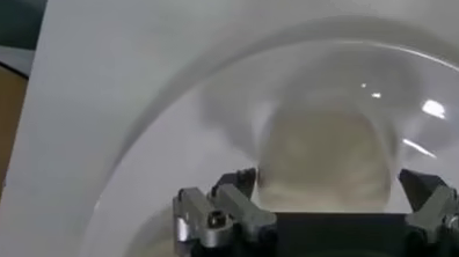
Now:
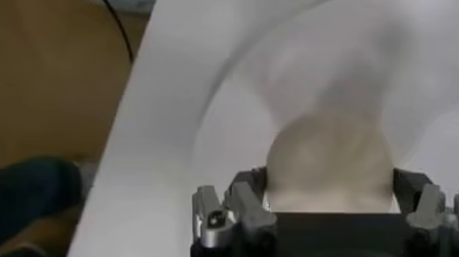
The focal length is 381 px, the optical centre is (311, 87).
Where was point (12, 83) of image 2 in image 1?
out of view
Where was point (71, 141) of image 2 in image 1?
hidden
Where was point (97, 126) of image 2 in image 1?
hidden
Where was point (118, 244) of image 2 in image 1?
out of view
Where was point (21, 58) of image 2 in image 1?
out of view
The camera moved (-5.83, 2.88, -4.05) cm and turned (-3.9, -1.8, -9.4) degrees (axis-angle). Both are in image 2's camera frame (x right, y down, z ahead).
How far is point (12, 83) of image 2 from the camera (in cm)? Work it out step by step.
In image 1: out of view, so can't triangulate
Depth by eye ≈ 106.5 cm
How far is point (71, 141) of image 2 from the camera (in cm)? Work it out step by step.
In image 1: hidden, so can't triangulate
Depth by eye ≈ 106.0 cm
